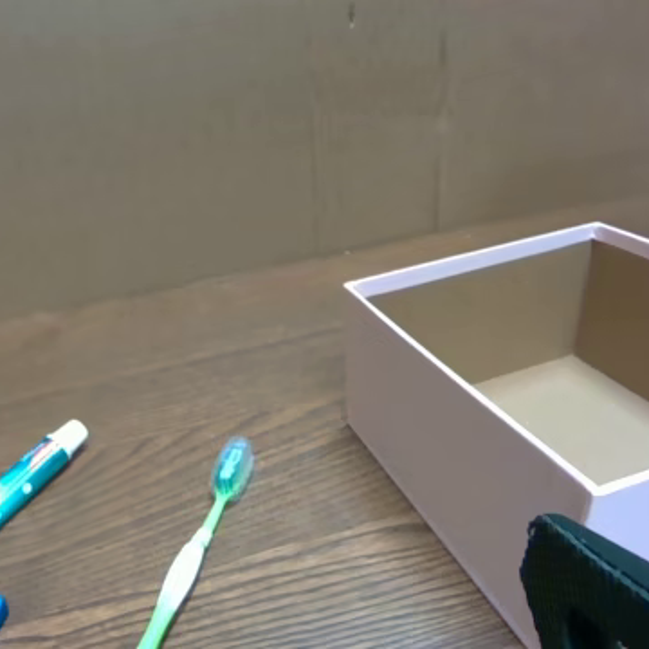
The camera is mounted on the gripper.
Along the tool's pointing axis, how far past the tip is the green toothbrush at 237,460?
20.4 cm

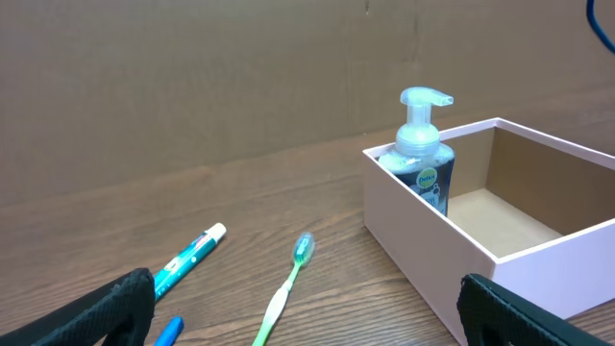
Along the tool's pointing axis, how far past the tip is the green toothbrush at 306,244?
20.5 cm

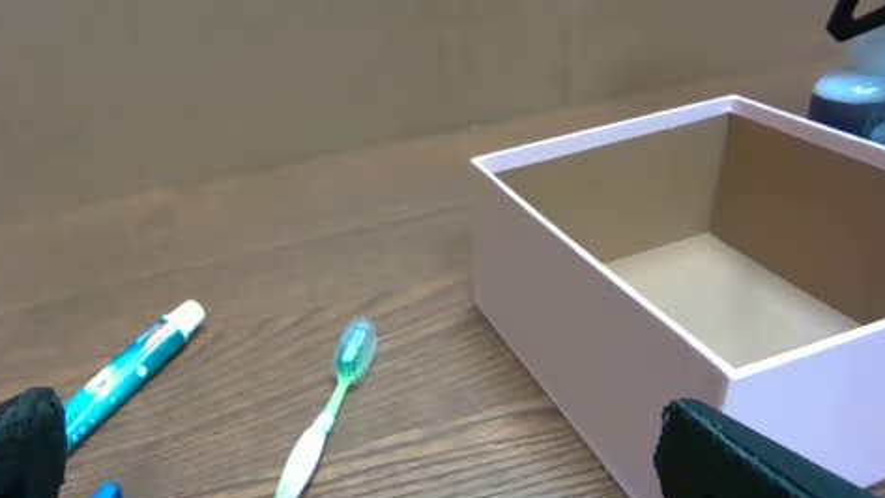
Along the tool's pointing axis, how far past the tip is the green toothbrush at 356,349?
20.0 cm

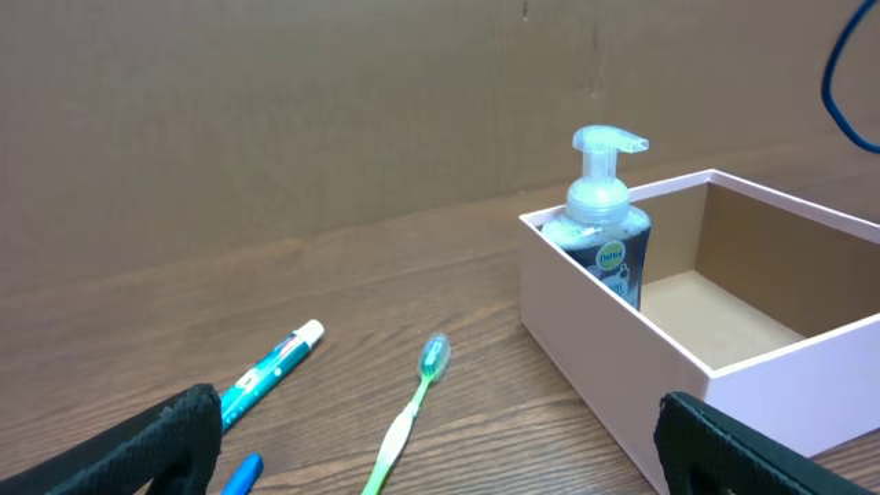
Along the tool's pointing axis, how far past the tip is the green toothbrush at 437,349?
20.5 cm

